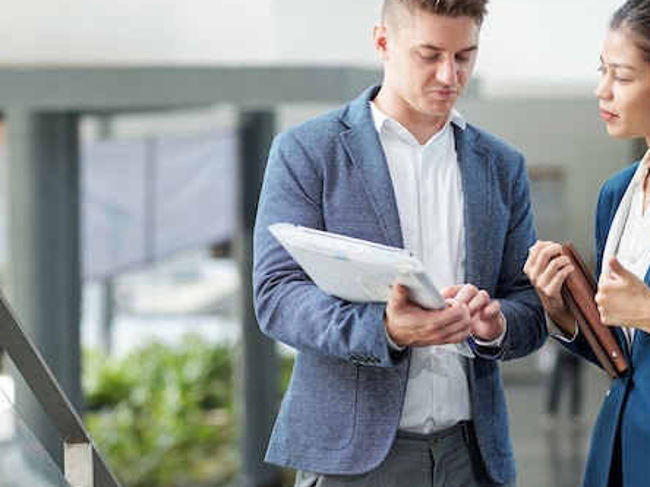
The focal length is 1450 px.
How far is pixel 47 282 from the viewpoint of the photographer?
346 inches

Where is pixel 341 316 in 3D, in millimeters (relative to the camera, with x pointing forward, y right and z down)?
(2418, 28, 122)

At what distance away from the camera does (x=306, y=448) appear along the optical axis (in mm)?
2565

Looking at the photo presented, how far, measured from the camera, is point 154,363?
1353 centimetres

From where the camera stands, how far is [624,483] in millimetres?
2457

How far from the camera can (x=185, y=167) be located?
544 inches

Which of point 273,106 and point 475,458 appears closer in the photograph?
point 475,458

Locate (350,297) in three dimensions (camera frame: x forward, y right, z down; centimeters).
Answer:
(245, 4, 9)

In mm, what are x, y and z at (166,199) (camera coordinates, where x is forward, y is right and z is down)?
(13518, -1477, -409)

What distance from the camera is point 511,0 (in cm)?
971

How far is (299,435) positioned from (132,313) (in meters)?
15.0

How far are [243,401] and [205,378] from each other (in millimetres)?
1977

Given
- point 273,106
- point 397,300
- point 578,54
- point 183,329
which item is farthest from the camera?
point 183,329

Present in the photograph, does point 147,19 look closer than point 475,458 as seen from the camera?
No

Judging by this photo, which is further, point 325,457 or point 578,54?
point 578,54

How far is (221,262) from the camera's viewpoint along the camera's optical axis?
57.5 ft

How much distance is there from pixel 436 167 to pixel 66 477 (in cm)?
93

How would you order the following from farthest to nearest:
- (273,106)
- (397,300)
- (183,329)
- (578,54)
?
(183,329)
(578,54)
(273,106)
(397,300)

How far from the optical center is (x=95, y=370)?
13.6m

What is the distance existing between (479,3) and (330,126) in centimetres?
35

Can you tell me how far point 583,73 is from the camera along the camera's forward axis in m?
9.55

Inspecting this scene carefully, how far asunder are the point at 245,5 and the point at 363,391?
5480 millimetres

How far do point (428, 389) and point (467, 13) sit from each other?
2.19 ft
